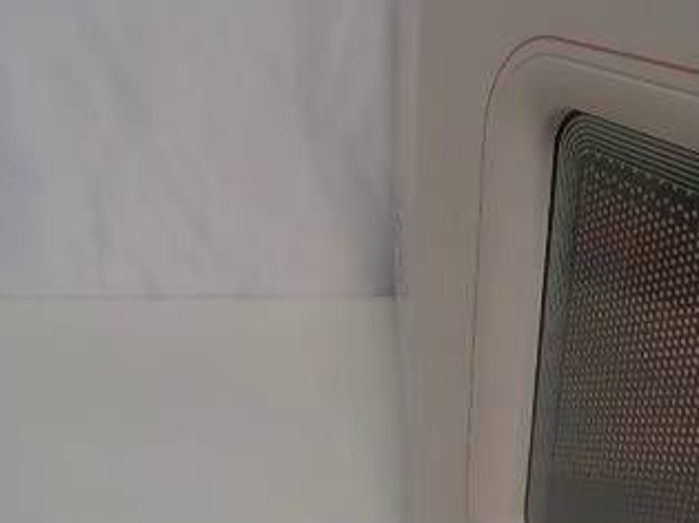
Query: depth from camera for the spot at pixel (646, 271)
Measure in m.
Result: Roughly 0.19 m
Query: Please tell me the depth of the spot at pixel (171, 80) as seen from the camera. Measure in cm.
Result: Roughly 53 cm
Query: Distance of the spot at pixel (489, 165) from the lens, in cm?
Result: Roughly 23 cm
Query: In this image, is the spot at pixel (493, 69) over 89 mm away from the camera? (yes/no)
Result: Yes
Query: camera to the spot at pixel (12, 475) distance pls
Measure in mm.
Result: Roughly 415 mm
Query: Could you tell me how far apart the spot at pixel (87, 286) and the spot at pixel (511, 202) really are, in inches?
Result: Roughly 16 in
